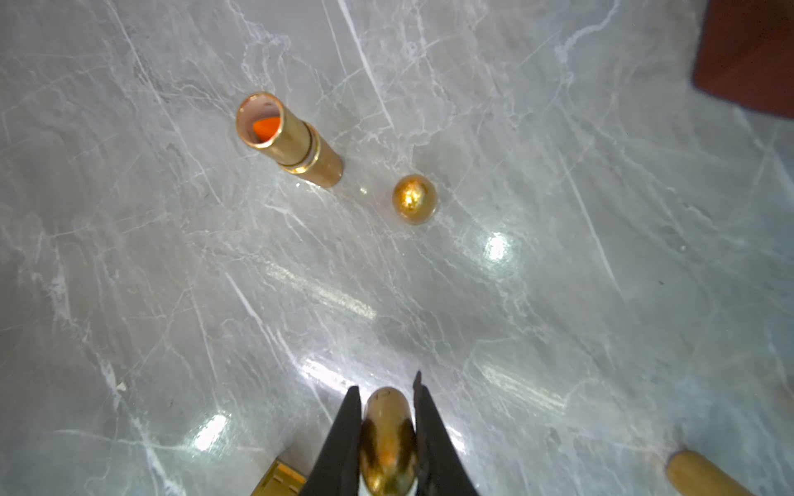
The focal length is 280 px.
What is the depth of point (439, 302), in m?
0.14
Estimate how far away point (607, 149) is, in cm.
12.5
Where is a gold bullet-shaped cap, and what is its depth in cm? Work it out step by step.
Position in the image: (414, 199)
Edge pixels: (398, 182), (431, 215)
Apparent size = √((431 - 398)² + (215 - 182)²) = 47 px
Actual size ≈ 1.8 cm
Distance = focal length × actual size / apparent size = 280 × 1.8 / 47 = 10.7 cm
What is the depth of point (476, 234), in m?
0.13
